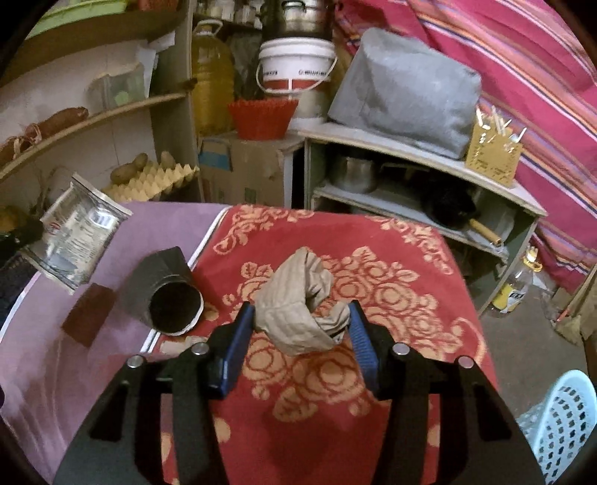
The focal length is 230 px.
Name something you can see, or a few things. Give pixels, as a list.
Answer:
- white laundry basket (562, 421)

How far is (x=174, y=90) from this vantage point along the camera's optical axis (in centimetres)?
53.0

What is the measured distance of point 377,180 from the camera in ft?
2.426

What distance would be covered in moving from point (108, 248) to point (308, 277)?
0.344m

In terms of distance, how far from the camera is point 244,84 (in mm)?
791

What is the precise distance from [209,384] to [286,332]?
0.171 ft

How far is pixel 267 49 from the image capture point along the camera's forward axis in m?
0.615

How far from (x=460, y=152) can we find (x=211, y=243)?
0.665 m

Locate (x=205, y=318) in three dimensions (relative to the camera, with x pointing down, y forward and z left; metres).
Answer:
(0.071, 0.203, 0.091)

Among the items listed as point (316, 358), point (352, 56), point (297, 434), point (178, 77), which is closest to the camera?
point (297, 434)

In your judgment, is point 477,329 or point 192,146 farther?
point 192,146

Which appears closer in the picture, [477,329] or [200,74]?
[477,329]

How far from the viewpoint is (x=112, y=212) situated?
0.645 ft

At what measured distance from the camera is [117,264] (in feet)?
0.814

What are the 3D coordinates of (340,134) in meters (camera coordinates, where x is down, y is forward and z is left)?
(-0.321, 0.605, -0.118)

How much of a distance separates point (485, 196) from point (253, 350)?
80.0 centimetres

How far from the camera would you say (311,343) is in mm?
106

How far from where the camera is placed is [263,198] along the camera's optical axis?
639 millimetres
